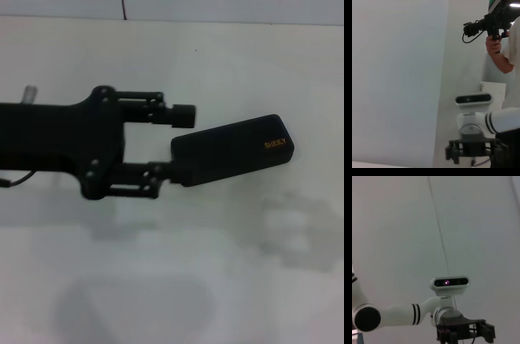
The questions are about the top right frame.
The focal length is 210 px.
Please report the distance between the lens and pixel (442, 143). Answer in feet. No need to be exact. It's about 5 ft away.
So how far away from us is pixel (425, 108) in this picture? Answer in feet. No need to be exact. 3 ft, roughly.
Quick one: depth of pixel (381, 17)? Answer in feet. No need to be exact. It's 3 ft away.
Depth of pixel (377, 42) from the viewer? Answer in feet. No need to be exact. It's about 3 ft away.
